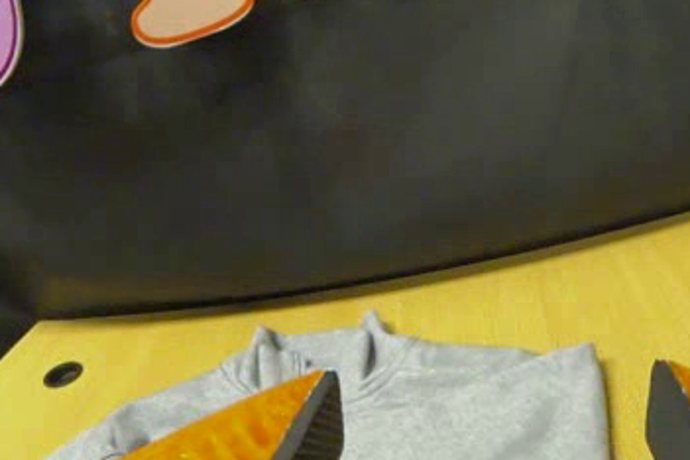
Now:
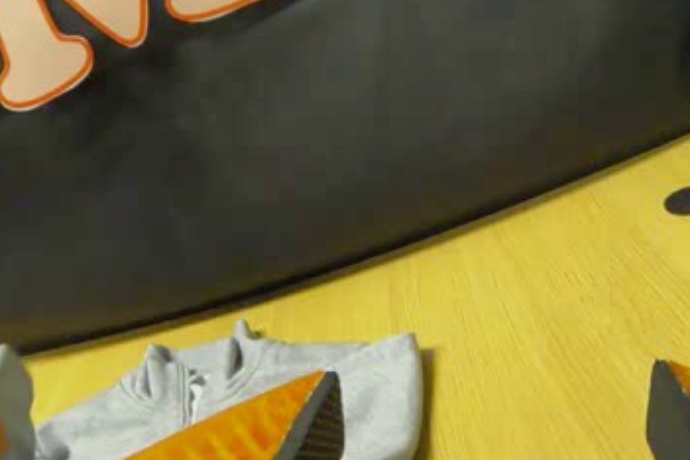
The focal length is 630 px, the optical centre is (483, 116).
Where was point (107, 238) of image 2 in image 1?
[226, 201]
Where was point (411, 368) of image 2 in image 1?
[593, 382]
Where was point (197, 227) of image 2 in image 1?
[336, 200]
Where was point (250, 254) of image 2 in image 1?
[389, 237]
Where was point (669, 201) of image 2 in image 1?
out of view
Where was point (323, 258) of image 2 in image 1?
[468, 250]
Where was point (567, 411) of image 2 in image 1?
out of view
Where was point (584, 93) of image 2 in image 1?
out of view
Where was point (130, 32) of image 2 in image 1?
out of view
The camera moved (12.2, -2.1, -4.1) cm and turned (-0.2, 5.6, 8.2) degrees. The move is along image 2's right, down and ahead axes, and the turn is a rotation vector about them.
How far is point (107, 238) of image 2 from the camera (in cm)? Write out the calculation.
Match in image 1: (226, 201)
Lens distortion: too large to triangulate
Depth ≈ 59.8 cm
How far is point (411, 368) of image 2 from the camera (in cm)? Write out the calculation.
Match in image 1: (593, 382)
Lens distortion: too large to triangulate
Depth ≈ 45.0 cm
